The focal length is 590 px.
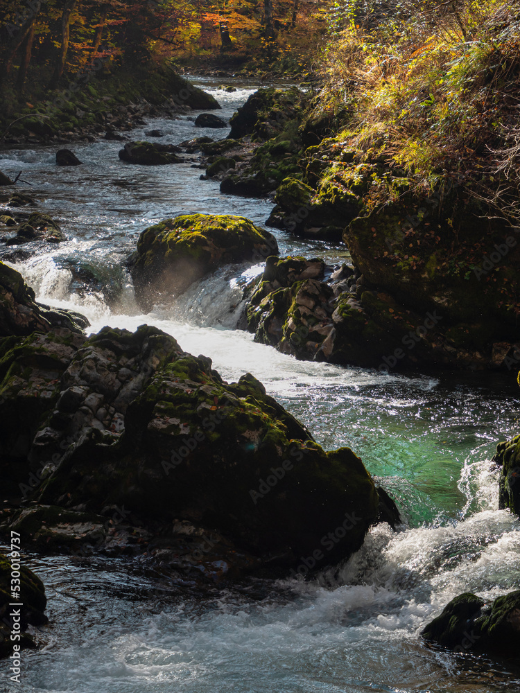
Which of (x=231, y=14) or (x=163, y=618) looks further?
(x=231, y=14)

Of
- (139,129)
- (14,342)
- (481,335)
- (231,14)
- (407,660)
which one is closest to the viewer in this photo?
(407,660)

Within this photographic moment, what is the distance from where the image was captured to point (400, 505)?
591 centimetres

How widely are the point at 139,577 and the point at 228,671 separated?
4.36ft

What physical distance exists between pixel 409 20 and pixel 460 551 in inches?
504

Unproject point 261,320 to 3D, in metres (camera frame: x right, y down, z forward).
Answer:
(0.03, -0.48, 10.96)

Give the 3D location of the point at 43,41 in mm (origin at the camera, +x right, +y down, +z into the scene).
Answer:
(-11499, -16209, 31469)

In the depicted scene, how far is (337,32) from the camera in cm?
1702

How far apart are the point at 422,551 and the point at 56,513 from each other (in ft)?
10.6

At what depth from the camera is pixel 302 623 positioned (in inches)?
172

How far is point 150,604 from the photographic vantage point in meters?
4.49

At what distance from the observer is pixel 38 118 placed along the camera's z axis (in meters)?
26.8

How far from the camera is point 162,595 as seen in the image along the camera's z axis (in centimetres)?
461

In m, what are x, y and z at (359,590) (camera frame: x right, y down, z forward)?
(0.81, 1.98, 4.80)

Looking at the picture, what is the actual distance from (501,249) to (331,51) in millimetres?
10968

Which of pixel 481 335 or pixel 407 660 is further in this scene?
pixel 481 335

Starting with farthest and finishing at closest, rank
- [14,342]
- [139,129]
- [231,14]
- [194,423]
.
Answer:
[231,14], [139,129], [14,342], [194,423]

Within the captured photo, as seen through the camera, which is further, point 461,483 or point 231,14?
point 231,14

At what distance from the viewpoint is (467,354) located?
9.05m

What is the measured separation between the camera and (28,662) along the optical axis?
11.9ft

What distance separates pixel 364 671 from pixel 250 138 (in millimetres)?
23528

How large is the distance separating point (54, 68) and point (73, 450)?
31283 millimetres

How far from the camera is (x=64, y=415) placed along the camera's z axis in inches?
245
